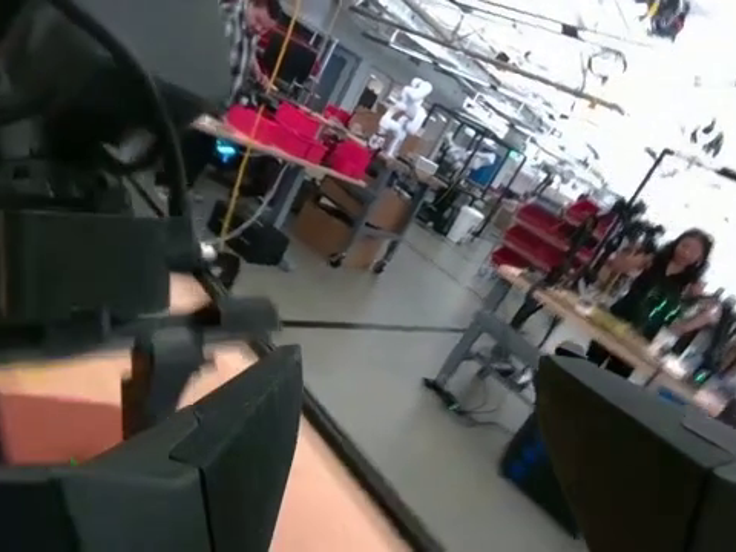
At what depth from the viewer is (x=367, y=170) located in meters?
3.667

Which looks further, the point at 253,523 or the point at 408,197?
the point at 408,197

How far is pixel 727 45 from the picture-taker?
3638 mm

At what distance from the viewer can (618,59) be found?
161.89 inches

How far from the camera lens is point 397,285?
174.97 inches

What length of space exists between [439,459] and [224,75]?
236.1 centimetres

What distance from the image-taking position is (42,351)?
0.605 ft

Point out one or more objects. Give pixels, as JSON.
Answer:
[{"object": "person", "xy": [672, 276]}]

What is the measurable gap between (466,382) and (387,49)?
3.461 metres

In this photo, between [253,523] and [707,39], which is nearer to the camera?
[253,523]

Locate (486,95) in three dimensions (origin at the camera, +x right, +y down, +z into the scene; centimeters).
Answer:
(115.3, -174.8, 481.9)

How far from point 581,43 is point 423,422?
364.3 cm

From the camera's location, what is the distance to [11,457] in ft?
1.185

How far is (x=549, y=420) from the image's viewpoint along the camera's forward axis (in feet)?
0.312

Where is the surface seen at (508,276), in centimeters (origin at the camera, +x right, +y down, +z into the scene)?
(73.6, 0.4, 261.0)

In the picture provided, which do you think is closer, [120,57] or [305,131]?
[120,57]

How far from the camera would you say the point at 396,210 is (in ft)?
13.237

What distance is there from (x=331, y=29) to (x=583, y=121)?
2552 mm
